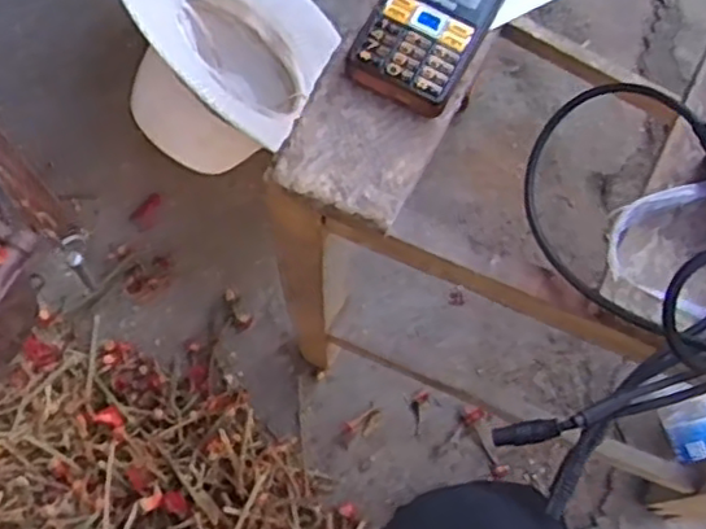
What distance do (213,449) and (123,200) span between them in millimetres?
290

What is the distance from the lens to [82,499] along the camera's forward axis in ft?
2.251

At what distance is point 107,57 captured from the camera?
2.903ft

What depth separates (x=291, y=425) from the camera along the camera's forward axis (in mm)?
791

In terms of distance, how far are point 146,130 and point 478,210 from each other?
355mm

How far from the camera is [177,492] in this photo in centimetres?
69.3

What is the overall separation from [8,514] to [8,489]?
21 millimetres

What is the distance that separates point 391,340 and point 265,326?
12.9 centimetres

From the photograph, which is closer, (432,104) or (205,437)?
(432,104)

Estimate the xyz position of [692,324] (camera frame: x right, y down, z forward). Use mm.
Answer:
(166, 30, 387)

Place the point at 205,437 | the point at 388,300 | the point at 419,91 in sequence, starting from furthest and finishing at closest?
the point at 388,300 → the point at 205,437 → the point at 419,91

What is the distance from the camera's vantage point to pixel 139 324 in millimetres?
819

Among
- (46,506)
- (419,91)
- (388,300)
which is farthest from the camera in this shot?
(388,300)

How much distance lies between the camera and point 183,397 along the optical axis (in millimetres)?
777

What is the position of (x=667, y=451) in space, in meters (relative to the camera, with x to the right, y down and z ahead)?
(0.297, 0.176, 0.750)

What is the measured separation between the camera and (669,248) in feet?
1.309

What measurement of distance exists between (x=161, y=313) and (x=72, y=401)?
11.9cm

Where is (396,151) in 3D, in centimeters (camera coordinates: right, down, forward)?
(2.3, -5.9, 41.4)

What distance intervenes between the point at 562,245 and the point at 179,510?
473 mm

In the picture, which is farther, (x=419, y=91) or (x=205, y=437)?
(x=205, y=437)

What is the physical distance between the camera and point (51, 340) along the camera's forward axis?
81.1 cm

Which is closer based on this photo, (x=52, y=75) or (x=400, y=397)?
(x=400, y=397)

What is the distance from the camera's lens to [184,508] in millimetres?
690
